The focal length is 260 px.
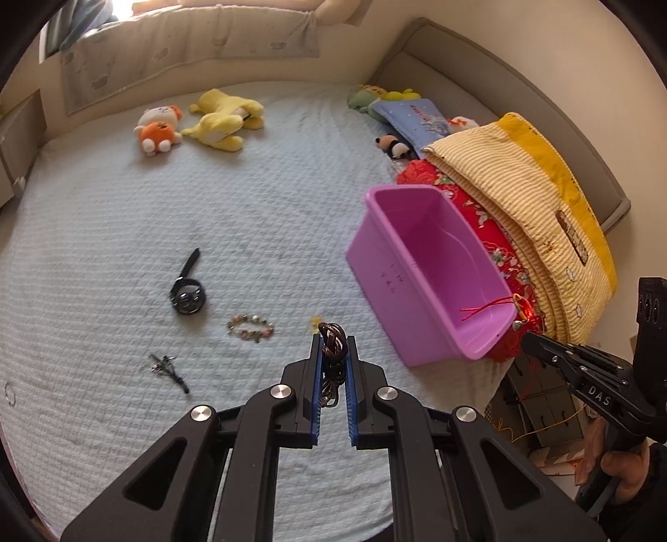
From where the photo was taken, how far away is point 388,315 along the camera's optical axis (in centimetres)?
50.4

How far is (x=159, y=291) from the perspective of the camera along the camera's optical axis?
1.328ft

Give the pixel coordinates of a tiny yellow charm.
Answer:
(315, 320)

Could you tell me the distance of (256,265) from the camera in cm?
50.6

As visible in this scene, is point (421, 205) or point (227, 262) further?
point (421, 205)

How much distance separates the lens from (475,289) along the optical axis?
54.7 centimetres

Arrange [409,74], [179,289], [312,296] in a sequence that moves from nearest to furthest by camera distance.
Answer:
1. [179,289]
2. [312,296]
3. [409,74]

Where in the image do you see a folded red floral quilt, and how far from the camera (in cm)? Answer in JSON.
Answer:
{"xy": [491, 234], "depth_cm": 54.0}

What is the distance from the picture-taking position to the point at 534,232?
0.45m

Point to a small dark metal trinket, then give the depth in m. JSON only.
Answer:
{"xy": [167, 366], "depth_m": 0.354}

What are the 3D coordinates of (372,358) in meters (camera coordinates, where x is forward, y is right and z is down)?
(0.499, 0.079, 0.162)

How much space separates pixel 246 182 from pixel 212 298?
32.5cm

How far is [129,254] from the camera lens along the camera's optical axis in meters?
0.41

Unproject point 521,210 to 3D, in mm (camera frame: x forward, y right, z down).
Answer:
(465, 436, -159)

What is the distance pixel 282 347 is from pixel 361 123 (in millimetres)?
992

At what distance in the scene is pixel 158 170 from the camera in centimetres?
52.0

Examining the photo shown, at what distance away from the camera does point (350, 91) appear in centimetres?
113.6

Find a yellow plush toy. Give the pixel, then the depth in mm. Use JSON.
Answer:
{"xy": [225, 119], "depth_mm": 559}

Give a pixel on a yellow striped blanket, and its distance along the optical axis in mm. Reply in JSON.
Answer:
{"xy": [520, 188], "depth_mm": 491}

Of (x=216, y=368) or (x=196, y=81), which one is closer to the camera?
(x=216, y=368)

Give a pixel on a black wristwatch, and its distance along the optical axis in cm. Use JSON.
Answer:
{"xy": [186, 293], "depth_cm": 38.5}

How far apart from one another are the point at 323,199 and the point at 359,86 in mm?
995

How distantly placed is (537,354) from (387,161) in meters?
0.87
